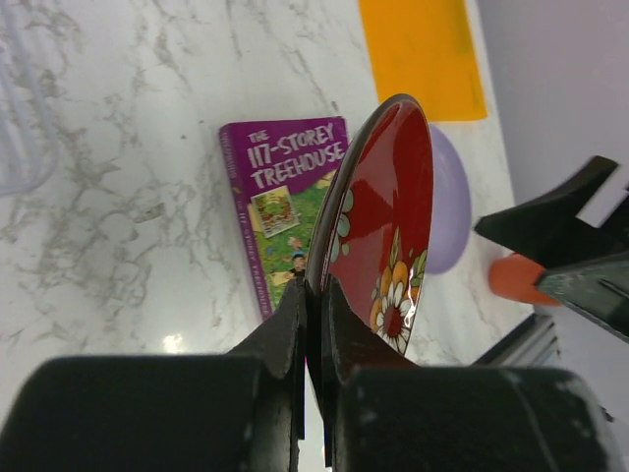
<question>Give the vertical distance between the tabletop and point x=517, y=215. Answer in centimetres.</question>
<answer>17.8 cm</answer>
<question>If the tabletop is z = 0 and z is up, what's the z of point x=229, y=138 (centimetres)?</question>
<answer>2.1 cm</answer>
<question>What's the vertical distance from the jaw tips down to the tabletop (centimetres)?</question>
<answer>19.7 cm</answer>
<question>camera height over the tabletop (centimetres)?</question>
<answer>31.5 cm</answer>
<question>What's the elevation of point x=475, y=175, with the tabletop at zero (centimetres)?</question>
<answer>0.0 cm</answer>
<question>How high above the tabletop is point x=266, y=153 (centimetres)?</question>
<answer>2.5 cm</answer>
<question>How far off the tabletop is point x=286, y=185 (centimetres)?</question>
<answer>2.5 cm</answer>
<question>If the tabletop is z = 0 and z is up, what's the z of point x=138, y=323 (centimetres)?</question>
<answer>0.0 cm</answer>
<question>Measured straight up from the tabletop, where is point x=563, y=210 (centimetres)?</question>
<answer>20.2 cm</answer>
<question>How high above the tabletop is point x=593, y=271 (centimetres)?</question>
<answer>24.1 cm</answer>
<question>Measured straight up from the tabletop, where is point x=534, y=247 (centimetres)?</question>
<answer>17.9 cm</answer>
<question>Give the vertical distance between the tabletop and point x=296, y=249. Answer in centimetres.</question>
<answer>2.4 cm</answer>
